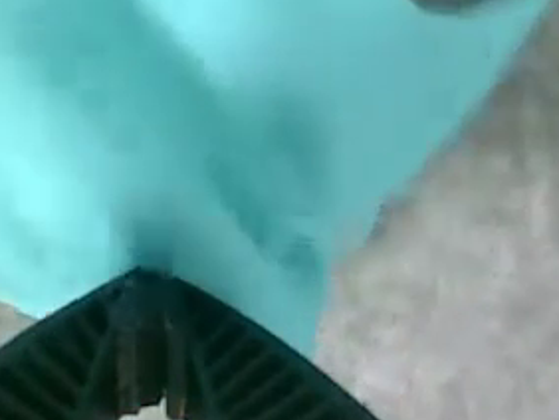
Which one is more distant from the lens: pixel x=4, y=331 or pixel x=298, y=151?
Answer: Pixel x=4, y=331
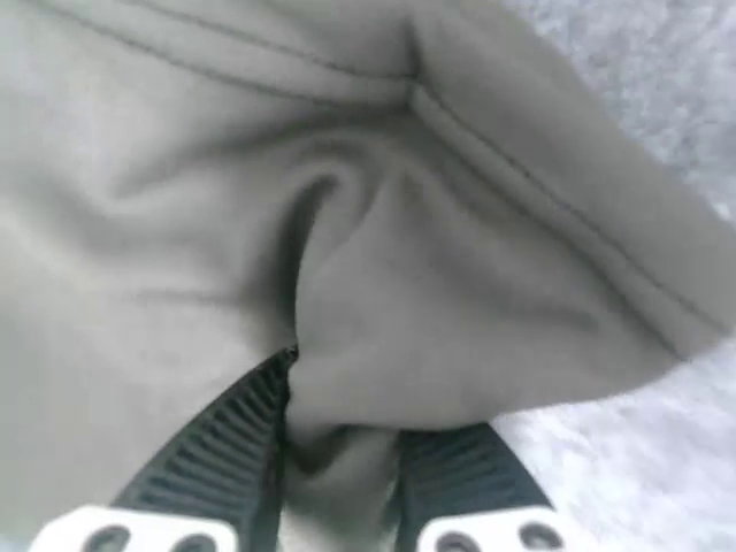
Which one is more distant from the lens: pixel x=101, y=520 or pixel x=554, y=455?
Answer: Pixel x=554, y=455
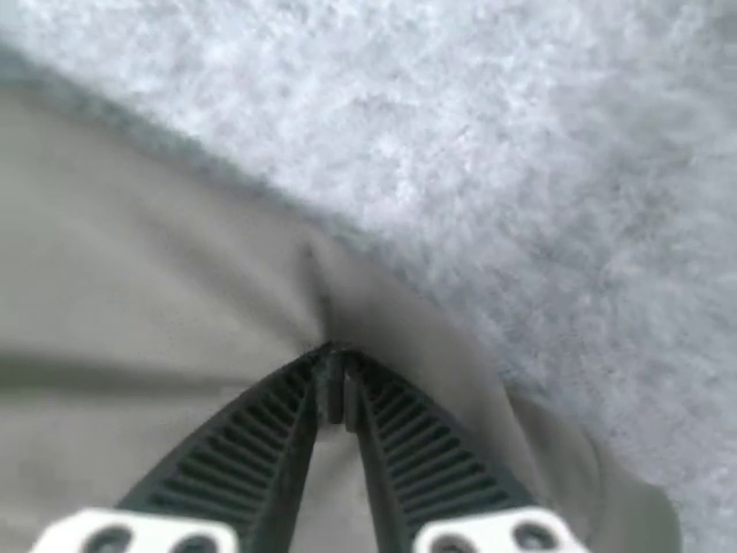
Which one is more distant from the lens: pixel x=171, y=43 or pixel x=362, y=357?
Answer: Pixel x=362, y=357
